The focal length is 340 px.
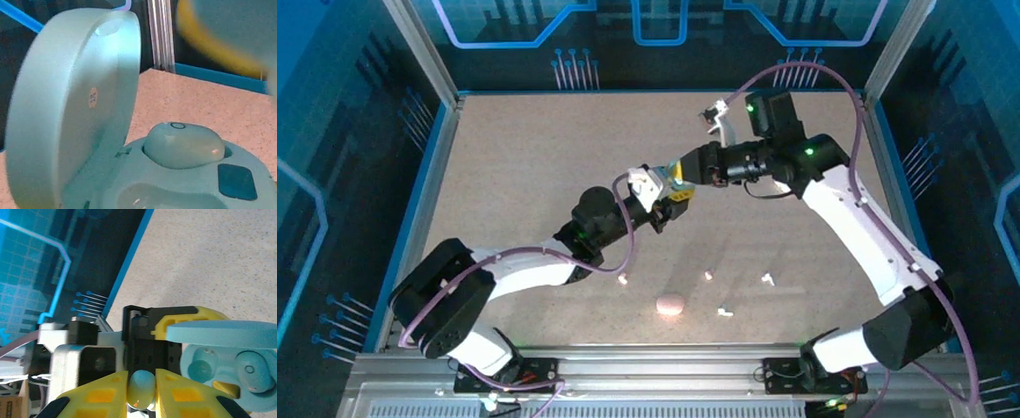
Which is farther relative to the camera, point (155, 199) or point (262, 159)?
point (262, 159)

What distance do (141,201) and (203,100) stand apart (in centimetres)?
58.3

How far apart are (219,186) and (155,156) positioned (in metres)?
0.018

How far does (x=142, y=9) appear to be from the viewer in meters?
0.764

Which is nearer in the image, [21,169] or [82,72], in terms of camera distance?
[21,169]

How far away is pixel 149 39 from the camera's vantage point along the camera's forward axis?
2.646 feet

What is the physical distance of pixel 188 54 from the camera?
806 mm

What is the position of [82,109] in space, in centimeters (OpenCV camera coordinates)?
(-1.2, 0.1, 7.5)

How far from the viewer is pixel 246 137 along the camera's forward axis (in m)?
0.512

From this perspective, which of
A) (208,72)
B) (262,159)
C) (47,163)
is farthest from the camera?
(208,72)

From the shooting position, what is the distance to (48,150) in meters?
0.049

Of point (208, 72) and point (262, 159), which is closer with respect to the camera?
point (262, 159)

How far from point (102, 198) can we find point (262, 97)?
59.9cm

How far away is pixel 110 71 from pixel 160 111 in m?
0.533

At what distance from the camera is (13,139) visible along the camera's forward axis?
50 mm

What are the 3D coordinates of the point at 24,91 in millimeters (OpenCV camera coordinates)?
(-15, -2, 49)

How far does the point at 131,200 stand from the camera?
2.62 inches

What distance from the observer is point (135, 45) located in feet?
0.297

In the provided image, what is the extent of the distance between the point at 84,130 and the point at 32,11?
0.553 m

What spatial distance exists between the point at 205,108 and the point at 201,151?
1.768 feet

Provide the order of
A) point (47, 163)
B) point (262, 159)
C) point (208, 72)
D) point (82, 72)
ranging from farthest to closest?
point (208, 72) > point (262, 159) > point (82, 72) > point (47, 163)

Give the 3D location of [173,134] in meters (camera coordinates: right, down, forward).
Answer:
(0.009, 0.007, 0.083)

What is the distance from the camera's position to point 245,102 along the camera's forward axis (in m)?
0.609
